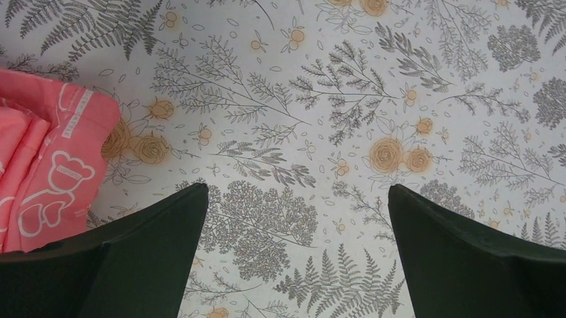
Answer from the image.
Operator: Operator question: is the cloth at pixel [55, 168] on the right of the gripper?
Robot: Nope.
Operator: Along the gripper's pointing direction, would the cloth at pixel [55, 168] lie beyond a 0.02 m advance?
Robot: Yep.
